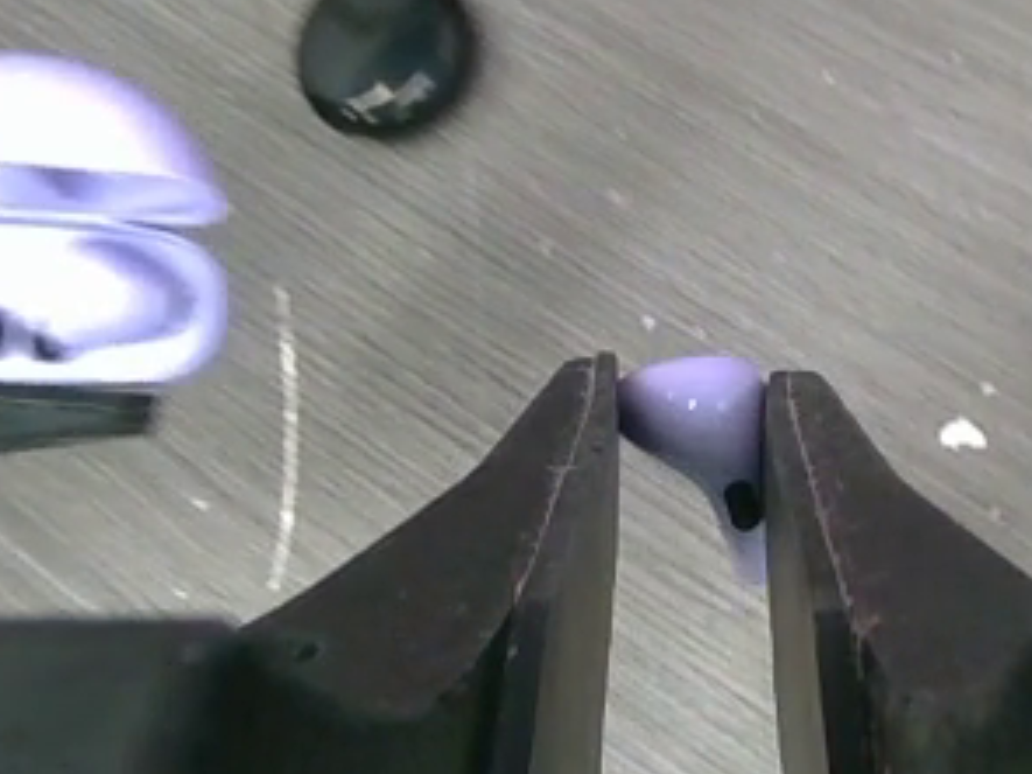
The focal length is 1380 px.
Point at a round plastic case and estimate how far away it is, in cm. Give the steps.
Position in the image: (26, 180)
Endpoints: (10, 54), (10, 383)
Size in pixels = 383 - 54 = 329 px
Physical size ≈ 4.2 cm
Depth = focal length · physical size / size in pixels = 1380 · 4.2 / 329 = 17.6 cm
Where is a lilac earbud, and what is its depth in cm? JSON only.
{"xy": [687, 408], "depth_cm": 14.0}
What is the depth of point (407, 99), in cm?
35.4
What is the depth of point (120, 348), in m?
0.18
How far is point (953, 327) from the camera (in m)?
0.34
